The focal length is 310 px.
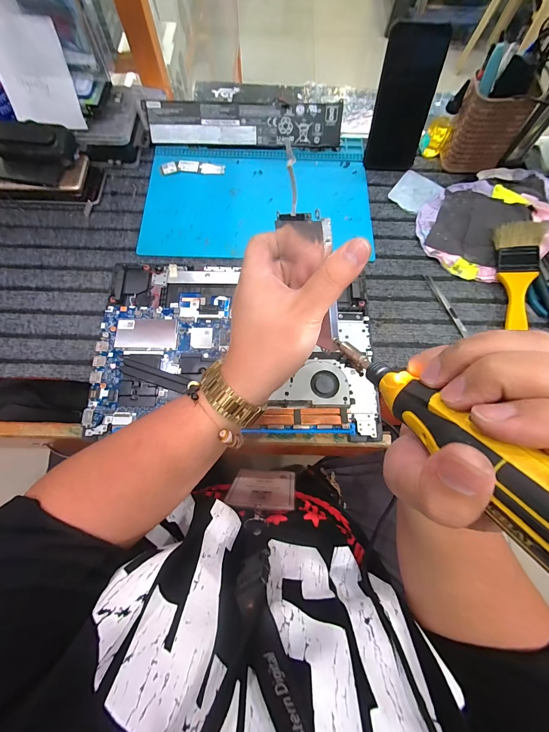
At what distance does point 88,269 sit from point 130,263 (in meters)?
0.060

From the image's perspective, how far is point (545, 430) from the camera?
112 millimetres

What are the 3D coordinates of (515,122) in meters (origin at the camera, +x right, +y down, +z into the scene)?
(0.352, -0.356, 0.451)

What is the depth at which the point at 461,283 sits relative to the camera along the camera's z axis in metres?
0.451

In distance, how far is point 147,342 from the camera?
1.307ft

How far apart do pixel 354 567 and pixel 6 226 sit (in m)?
0.680

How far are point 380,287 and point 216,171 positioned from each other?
1.076 ft

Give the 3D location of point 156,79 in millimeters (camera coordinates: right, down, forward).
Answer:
(-187, -451, 487)

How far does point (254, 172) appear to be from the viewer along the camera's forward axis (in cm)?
50.6

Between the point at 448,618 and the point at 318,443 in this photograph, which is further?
the point at 318,443

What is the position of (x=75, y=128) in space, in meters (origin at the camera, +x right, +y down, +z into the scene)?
(-0.294, -0.350, 0.456)

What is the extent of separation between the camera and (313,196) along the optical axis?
1.598 ft

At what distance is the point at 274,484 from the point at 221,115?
588 millimetres

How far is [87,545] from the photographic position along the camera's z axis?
247 millimetres

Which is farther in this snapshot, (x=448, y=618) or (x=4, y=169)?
(x=4, y=169)

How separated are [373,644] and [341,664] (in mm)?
40

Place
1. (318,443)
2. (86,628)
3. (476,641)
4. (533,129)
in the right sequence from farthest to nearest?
(533,129)
(318,443)
(476,641)
(86,628)

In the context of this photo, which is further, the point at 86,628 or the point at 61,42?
the point at 61,42

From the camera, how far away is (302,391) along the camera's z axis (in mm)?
377

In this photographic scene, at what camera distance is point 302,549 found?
354 mm

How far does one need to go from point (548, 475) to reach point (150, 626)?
24.9 centimetres

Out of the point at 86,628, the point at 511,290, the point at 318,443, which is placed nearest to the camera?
the point at 86,628

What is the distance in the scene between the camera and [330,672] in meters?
0.215
